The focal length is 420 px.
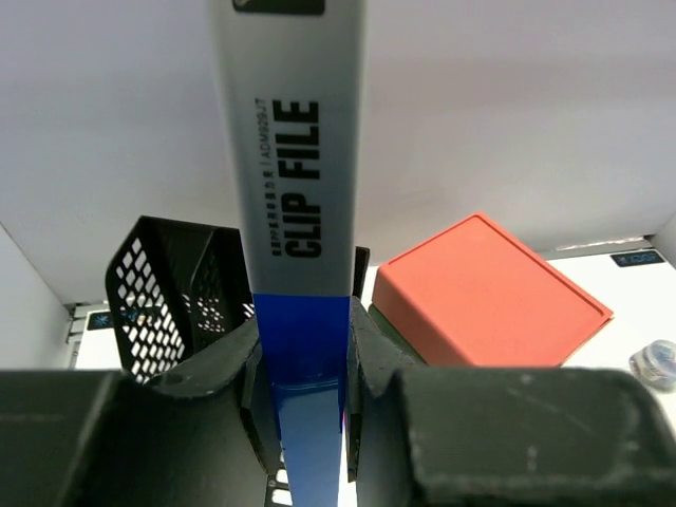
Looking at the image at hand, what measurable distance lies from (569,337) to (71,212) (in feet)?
2.12

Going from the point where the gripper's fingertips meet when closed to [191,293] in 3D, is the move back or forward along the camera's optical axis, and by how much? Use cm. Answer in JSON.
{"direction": "forward", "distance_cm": 25.4}

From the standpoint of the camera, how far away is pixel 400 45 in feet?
1.61

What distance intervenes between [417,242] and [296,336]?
688 mm

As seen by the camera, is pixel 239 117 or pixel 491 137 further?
pixel 491 137

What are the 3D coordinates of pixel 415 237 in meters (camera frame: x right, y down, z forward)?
(0.155, -0.037, 0.753)

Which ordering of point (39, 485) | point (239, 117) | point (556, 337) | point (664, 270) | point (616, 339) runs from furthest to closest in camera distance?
point (664, 270), point (616, 339), point (556, 337), point (239, 117), point (39, 485)

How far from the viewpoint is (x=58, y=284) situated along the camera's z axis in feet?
2.18

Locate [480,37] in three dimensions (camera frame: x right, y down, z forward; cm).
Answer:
(18.4, -26.9, 50.3)

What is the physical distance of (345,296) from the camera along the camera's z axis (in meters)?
0.09

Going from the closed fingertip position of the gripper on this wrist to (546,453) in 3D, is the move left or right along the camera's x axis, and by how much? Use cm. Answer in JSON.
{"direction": "right", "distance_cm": 2.1}

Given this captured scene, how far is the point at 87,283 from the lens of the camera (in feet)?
2.23

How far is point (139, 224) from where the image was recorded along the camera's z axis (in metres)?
0.44

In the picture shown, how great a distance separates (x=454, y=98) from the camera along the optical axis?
0.56 meters

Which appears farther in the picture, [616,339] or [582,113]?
[616,339]

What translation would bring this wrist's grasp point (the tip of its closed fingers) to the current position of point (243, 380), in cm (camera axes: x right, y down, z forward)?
(-1.0, 0.5, -7.6)

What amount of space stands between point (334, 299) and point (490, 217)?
2.389ft

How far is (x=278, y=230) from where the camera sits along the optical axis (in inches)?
3.15

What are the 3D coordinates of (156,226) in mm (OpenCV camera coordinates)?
(-192, -34, 458)

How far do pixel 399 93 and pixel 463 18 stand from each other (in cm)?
10.9

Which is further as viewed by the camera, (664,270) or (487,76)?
(664,270)

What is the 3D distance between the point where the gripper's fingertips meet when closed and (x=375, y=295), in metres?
0.37

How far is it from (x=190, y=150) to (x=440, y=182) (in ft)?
1.26

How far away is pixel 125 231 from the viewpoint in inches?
24.21

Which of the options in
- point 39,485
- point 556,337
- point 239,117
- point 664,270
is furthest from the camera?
point 664,270

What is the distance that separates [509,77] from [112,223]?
591mm

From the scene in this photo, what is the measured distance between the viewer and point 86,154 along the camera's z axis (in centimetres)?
51.3
